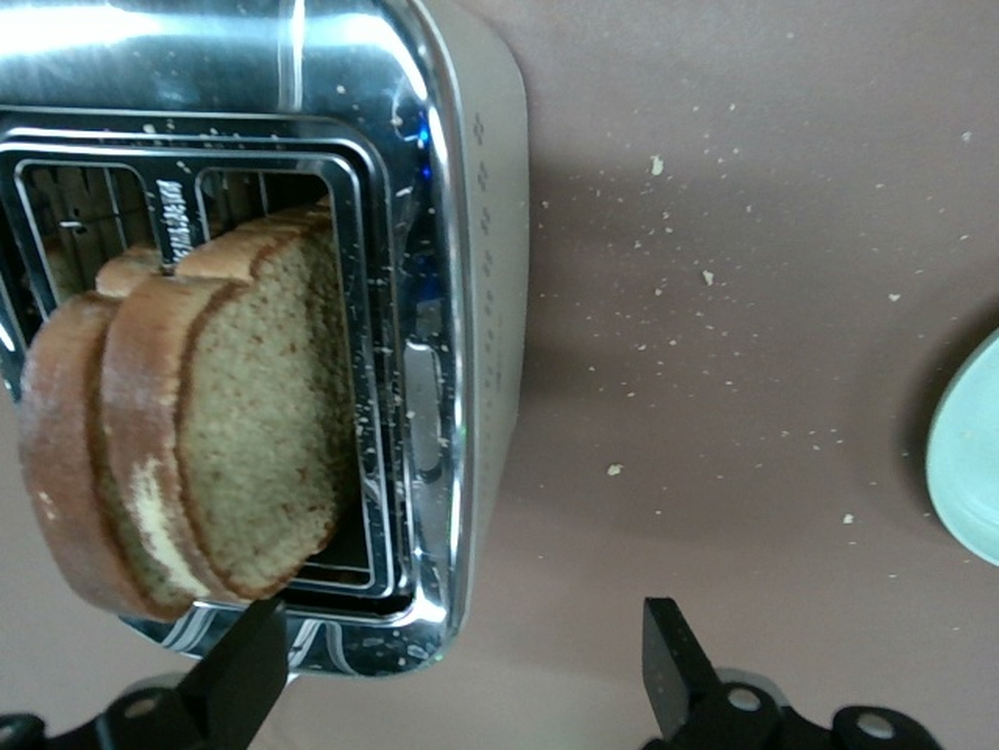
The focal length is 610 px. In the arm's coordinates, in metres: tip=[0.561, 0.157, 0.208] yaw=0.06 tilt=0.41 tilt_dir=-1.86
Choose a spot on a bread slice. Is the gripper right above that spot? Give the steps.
Bread slice: pixel (227, 391)
Where the gripper would land: (538, 323)
Error right in the image ≈ -0.059 m
Error up in the image ≈ 0.061 m (measured in the arm's xy plane; from this camera angle, the point appears below the landing spot)
Image right, in the arm's axes = (cos(yaw), sin(yaw)) = (cos(0.06), sin(0.06)) = (0.998, 0.060)
Image up, in the arm's axes = (-sin(yaw), cos(yaw)) = (-0.060, 0.998)
Move = error right × image right + error up × image up = -0.059 × (0.998, 0.060) + 0.061 × (-0.060, 0.998) = (-0.063, 0.057) m
Goal = tip + move = (0.561, 0.157) + (-0.063, 0.057) = (0.498, 0.214) m
Length of the move = √((-0.063)² + 0.057²) = 0.085 m
Lined up (within 0.02 m)? 0.085 ≥ 0.02, so no
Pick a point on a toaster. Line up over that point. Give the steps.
Toaster: pixel (164, 124)
Where the gripper would land: (538, 323)
Error right in the image ≈ -0.076 m
Error up in the image ≈ 0.121 m
Image right, in the arm's axes = (cos(yaw), sin(yaw)) = (cos(0.06), sin(0.06)) = (0.998, 0.060)
Image up, in the arm's axes = (-sin(yaw), cos(yaw)) = (-0.060, 0.998)
Move = error right × image right + error up × image up = -0.076 × (0.998, 0.060) + 0.121 × (-0.060, 0.998) = (-0.083, 0.116) m
Goal = tip + move = (0.561, 0.157) + (-0.083, 0.116) = (0.478, 0.273) m
Length of the move = √((-0.083)² + 0.116²) = 0.143 m
Lined up before the move (within 0.02 m)? 0.143 ≥ 0.02, so no
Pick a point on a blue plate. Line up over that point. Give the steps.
Blue plate: pixel (962, 453)
Where the gripper would land: (538, 323)
Error right in the image ≈ 0.243 m
Error up in the image ≈ -0.066 m
Image right, in the arm's axes = (cos(yaw), sin(yaw)) = (cos(0.06), sin(0.06)) = (0.998, 0.060)
Image up, in the arm's axes = (-sin(yaw), cos(yaw)) = (-0.060, 0.998)
Move = error right × image right + error up × image up = 0.243 × (0.998, 0.060) + (-0.066) × (-0.060, 0.998) = (0.246, -0.051) m
Goal = tip + move = (0.561, 0.157) + (0.246, -0.051) = (0.807, 0.106) m
Length of the move = √(0.246² + (-0.051)²) = 0.251 m
Lined up before the move (within 0.02 m)? 0.251 ≥ 0.02, so no
